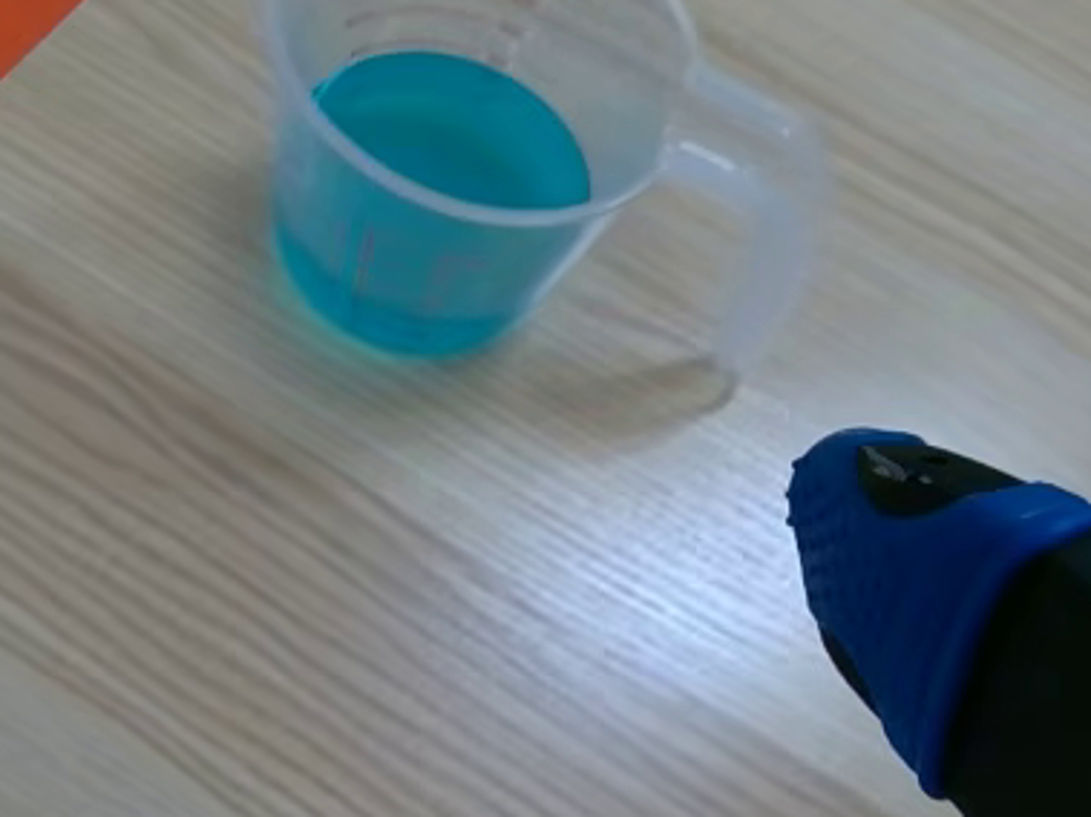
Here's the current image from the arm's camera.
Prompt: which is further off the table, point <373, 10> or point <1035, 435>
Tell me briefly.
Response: It's point <373, 10>.

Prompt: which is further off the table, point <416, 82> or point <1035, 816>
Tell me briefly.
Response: Point <1035, 816> is higher.

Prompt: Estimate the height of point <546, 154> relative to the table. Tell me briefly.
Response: Its height is 3 cm.

